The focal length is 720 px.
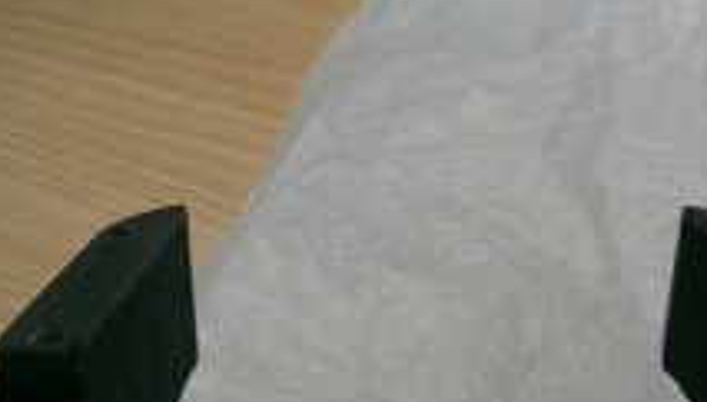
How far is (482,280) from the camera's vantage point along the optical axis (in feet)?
0.577

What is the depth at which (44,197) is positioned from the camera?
8.82 inches

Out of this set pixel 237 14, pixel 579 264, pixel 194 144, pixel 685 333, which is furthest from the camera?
pixel 237 14

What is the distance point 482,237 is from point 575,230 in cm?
2.4

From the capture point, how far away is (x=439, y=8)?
0.266 m

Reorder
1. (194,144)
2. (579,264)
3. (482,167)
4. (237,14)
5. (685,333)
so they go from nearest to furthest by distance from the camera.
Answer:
(685,333) → (579,264) → (482,167) → (194,144) → (237,14)

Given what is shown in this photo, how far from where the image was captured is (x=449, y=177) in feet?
0.663

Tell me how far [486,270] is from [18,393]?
127mm

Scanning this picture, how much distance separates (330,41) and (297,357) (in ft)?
0.433

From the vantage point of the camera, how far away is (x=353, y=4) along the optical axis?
276 millimetres

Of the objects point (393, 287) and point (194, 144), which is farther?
point (194, 144)

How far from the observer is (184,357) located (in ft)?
0.327

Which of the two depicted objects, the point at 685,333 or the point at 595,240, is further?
the point at 595,240

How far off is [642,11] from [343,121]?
0.111 meters

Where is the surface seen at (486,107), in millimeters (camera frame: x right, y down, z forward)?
(41, -29, 222)

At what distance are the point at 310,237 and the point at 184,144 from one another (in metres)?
0.064

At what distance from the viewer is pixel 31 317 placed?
0.073 m

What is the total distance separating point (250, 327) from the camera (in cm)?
17.8

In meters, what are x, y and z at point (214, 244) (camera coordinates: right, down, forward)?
(-0.038, 0.012, 0.201)

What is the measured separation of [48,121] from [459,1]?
153 mm

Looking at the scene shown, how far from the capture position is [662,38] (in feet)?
0.763

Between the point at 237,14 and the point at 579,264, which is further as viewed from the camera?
the point at 237,14

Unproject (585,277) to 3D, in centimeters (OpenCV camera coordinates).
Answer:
(5.6, 1.8, 17.3)
